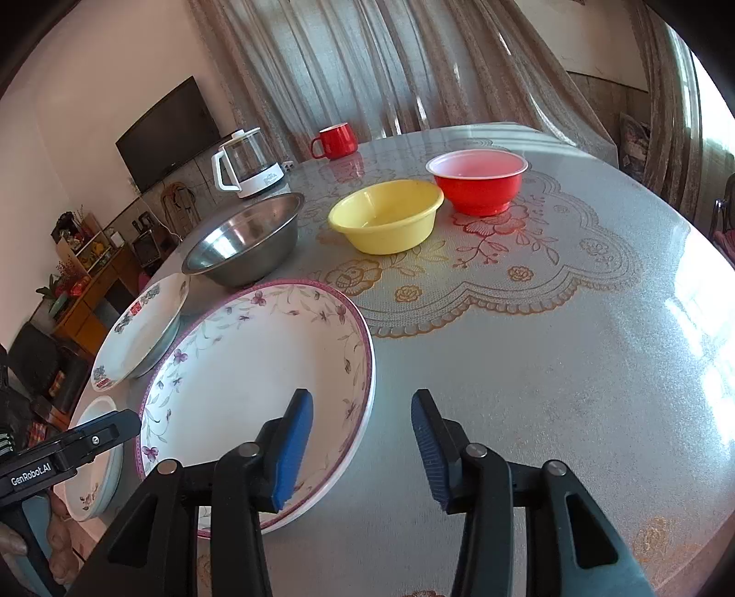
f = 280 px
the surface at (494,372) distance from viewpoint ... 15.2 centimeters
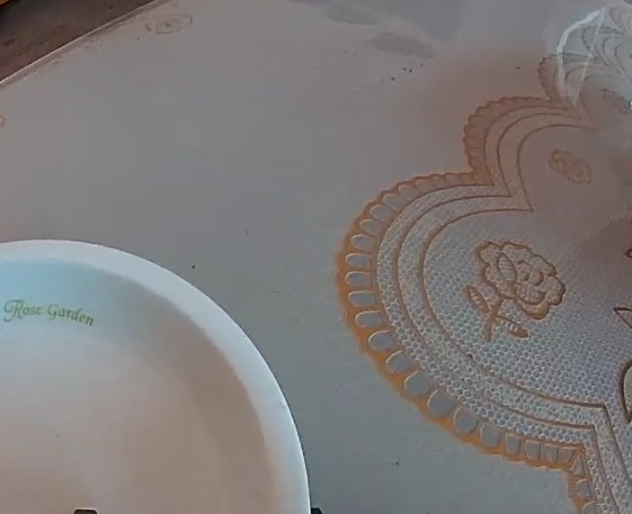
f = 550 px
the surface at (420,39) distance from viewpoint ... 28.4 centimeters
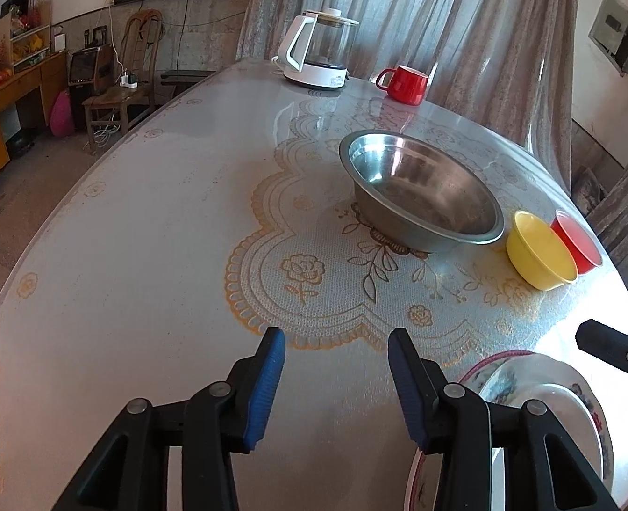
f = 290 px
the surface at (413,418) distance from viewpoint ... 7.1 centimeters
